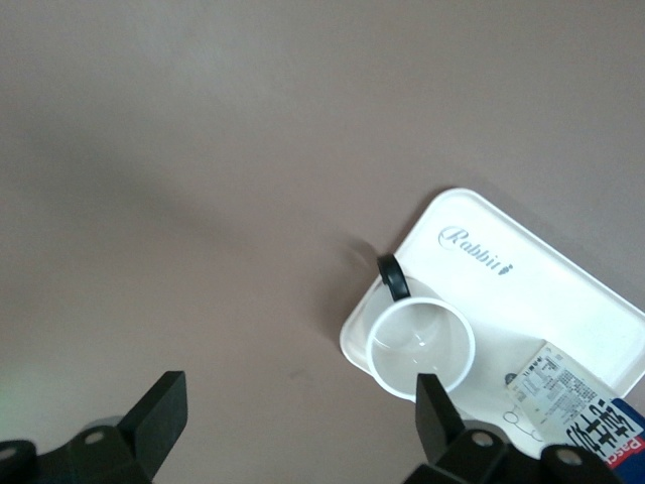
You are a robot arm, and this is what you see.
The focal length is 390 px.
<question>Is 600 mm more than the distance from the fingertips to the milk located at (586, 402)?</question>
<answer>Yep</answer>
<question>Fingertip proximity: the tray located at (564, 301) or the cup located at (420, 345)?</question>
<answer>The cup</answer>
